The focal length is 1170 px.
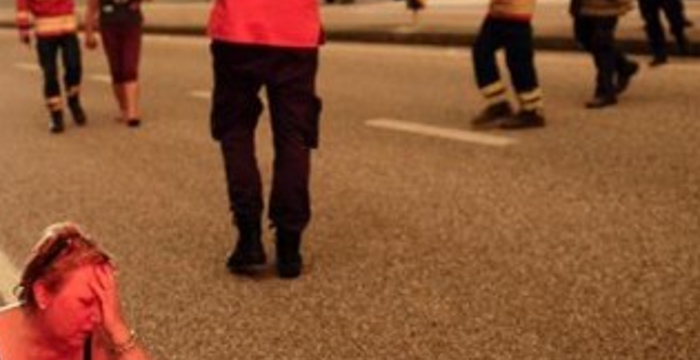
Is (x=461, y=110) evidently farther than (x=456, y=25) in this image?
No

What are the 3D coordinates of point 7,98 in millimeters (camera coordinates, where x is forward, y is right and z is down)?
(13851, -4135, -980)

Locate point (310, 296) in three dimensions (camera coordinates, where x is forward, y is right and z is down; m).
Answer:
(5.09, -0.18, 0.51)

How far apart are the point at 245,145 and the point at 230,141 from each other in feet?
0.26

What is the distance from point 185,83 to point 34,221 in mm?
7907

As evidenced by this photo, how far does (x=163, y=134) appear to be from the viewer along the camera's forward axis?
10250 millimetres

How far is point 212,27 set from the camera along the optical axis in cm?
553

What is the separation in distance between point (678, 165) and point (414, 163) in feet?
5.69

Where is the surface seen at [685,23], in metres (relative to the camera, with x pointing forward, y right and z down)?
(15.20, 4.23, -1.99)

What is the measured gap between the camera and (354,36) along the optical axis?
19792 millimetres

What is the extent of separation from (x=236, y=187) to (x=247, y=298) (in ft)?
2.00

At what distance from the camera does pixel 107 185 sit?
791 centimetres

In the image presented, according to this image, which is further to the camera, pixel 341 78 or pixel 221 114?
pixel 341 78

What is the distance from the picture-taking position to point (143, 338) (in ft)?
15.0

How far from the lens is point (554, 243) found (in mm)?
5829

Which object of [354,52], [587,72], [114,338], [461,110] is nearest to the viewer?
[114,338]

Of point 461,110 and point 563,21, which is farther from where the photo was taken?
point 563,21

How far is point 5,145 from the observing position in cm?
995

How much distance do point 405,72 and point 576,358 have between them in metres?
10.3

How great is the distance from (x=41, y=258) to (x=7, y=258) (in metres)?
3.48

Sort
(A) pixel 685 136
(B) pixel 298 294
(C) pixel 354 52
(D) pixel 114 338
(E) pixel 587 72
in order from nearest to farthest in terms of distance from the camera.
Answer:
(D) pixel 114 338 < (B) pixel 298 294 < (A) pixel 685 136 < (E) pixel 587 72 < (C) pixel 354 52

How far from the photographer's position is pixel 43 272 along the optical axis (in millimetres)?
2570

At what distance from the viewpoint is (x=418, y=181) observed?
7579 millimetres
